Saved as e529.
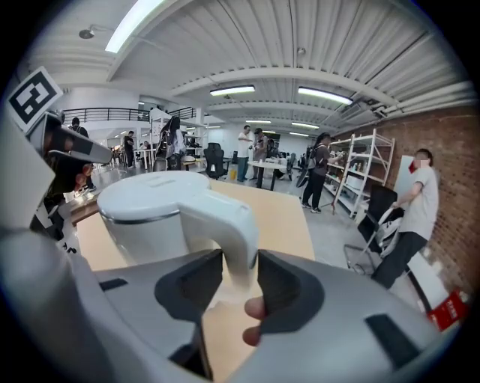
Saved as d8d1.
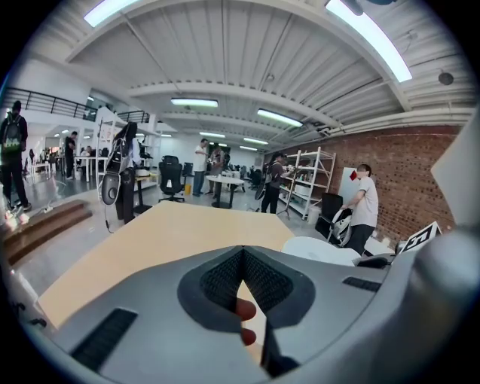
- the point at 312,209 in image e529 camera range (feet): 7.2
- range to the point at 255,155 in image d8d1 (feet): 17.9
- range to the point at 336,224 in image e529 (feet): 5.8
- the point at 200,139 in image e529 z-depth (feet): 13.4
